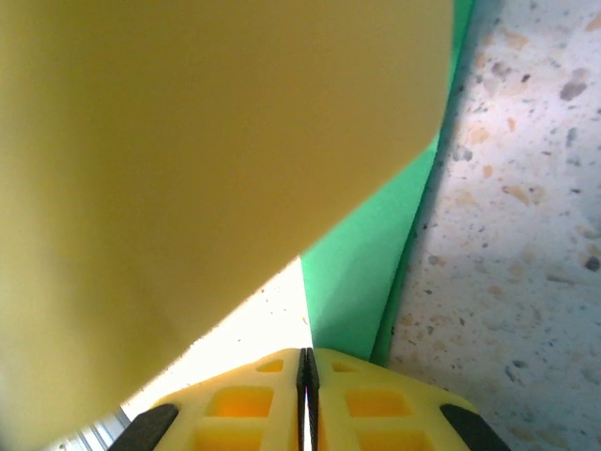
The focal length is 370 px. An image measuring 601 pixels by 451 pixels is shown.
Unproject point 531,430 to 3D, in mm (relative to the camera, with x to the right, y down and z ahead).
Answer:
(43, 37, 67)

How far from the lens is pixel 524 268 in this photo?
6.4 centimetres

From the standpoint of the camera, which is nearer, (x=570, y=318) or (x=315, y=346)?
(x=570, y=318)

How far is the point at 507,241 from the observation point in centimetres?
6.5

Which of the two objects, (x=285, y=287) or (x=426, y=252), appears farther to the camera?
(x=285, y=287)

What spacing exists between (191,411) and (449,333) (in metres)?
0.051

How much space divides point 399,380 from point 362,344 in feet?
0.057

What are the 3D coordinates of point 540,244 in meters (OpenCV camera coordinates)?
(0.040, 0.003, 0.062)

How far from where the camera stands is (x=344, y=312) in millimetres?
88

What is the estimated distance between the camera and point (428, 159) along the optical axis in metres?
0.070

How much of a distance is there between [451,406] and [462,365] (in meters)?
0.015

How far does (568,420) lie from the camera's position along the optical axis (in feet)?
0.208

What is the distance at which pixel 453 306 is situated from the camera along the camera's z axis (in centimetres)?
7.3

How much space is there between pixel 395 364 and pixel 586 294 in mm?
41

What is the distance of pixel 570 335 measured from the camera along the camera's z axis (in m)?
0.061

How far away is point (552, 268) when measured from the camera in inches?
2.41

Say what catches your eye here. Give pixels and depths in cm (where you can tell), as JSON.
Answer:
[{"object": "paper", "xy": [357, 282], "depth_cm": 8.5}, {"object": "blurred pale-yellow mass", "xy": [188, 169]}]

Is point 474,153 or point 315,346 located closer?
point 474,153
